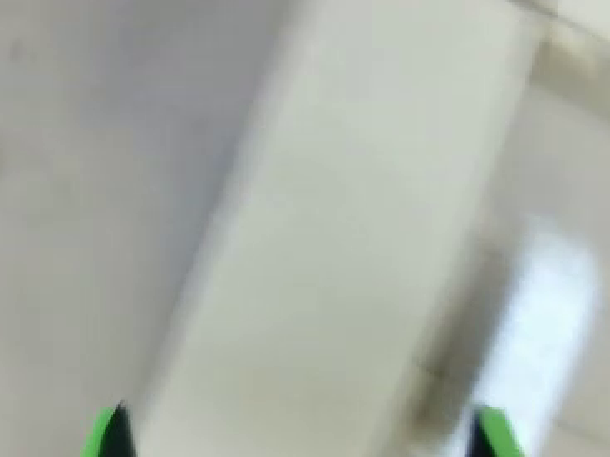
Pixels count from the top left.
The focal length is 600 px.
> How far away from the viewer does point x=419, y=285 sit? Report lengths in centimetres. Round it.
Looks like 31 cm.
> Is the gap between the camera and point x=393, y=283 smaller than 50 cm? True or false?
true
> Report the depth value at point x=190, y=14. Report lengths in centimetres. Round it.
Its depth is about 42 cm.
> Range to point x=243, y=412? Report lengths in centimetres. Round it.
Estimated at 30 cm.
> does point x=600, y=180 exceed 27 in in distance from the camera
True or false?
false
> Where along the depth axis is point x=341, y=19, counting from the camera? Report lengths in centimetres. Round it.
Roughly 30 cm from the viewpoint.
